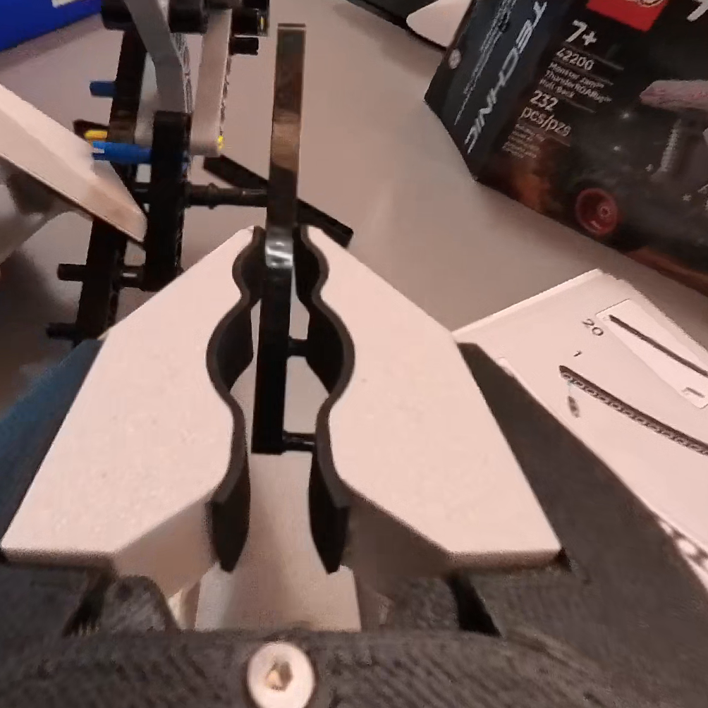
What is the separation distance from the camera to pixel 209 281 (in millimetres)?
105

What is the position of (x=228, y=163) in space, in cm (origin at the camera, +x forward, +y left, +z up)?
(27.0, 6.5, 9.7)

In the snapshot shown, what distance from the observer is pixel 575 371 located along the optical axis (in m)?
0.26

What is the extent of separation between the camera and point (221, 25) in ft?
0.48

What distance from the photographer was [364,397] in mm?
86

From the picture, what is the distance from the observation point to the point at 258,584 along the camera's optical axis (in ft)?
0.56

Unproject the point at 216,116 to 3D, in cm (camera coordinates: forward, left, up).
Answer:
(14.8, 3.9, 6.7)

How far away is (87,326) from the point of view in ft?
0.46

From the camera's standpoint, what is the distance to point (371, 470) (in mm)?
76

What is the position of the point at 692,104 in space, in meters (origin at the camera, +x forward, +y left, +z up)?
(0.270, -0.151, 0.117)

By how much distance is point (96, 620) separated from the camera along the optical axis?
6.2 cm

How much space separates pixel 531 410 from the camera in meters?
0.09
